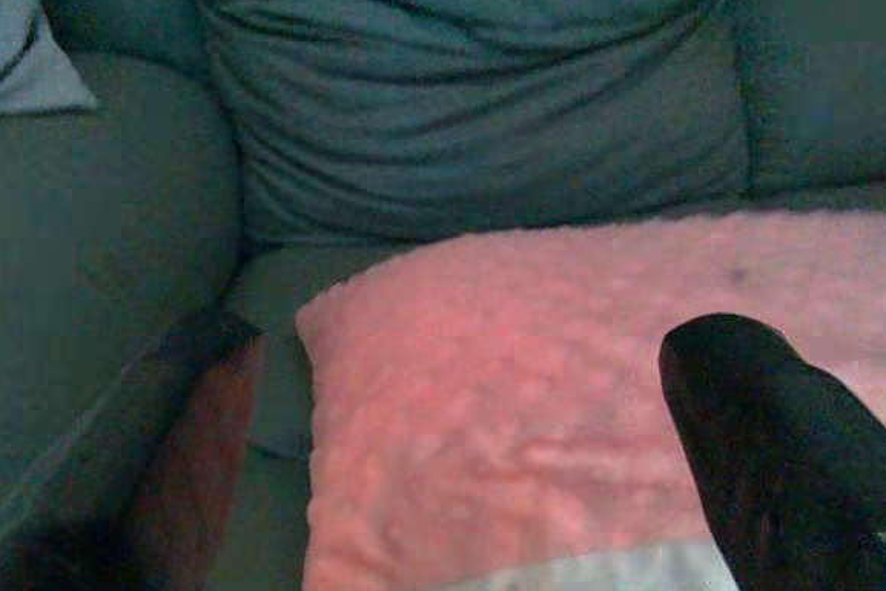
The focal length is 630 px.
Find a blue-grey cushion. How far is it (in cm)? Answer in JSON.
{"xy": [421, 92], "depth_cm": 50.9}
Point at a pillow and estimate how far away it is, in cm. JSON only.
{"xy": [502, 479], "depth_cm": 21.8}
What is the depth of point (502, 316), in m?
0.28
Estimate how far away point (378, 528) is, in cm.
21.3
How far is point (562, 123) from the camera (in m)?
0.54
